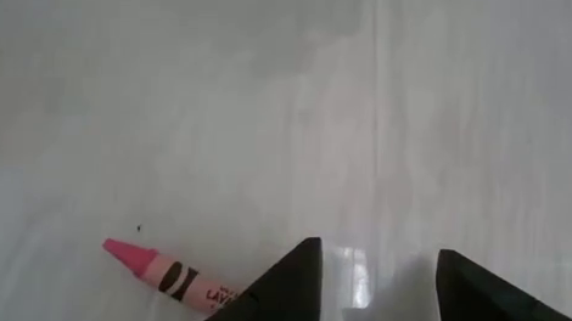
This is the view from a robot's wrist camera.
How far from the tips of my gripper is the pink crayon at (170, 275)? (Unit: inches) Format: JSON
Answer:
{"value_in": 2.1}
